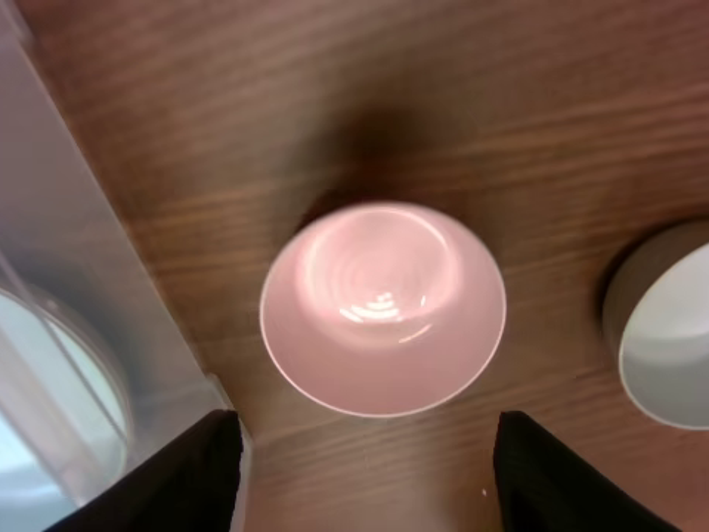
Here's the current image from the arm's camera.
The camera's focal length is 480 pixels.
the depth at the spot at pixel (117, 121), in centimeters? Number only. 23.9
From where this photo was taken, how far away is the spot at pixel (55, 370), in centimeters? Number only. 28.3
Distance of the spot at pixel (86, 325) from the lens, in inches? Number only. 11.2
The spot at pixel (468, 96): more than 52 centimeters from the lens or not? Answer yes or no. No.
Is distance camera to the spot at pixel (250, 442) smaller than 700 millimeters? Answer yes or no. Yes.
